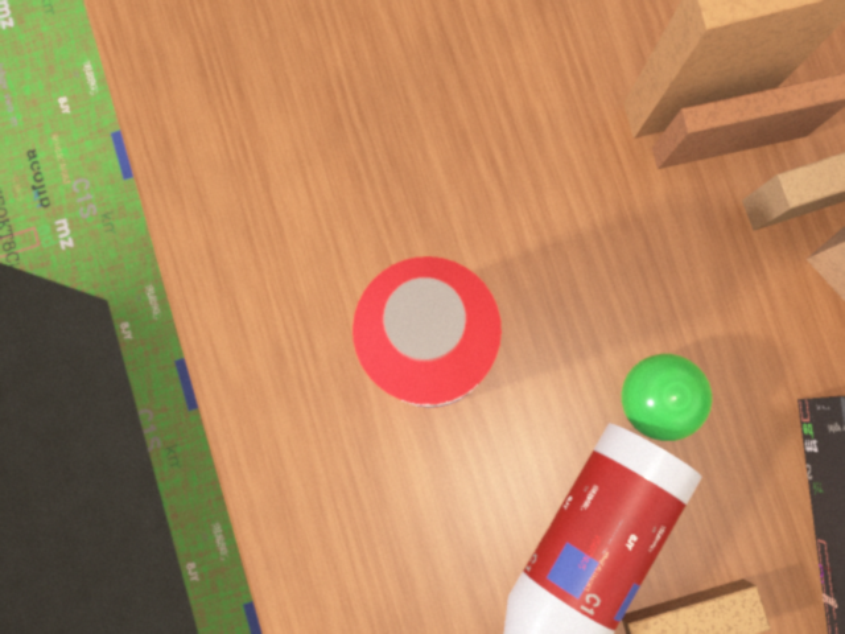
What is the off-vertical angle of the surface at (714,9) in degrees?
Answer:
90
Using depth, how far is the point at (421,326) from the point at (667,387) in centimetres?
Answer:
15
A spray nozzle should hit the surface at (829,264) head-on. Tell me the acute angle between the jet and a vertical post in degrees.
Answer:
90
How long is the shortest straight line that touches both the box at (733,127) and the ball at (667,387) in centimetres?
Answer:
10
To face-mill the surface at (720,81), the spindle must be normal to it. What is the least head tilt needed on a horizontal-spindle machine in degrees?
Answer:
0
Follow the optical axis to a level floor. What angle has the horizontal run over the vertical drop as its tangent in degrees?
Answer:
7
